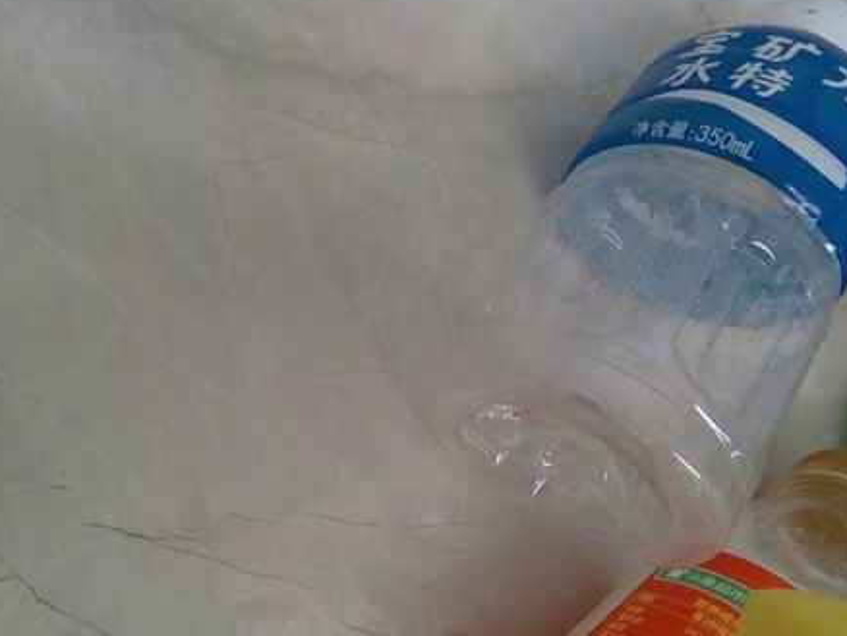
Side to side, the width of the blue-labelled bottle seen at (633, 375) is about 6.5 centimetres.
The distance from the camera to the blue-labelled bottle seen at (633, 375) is 14.3 centimetres.
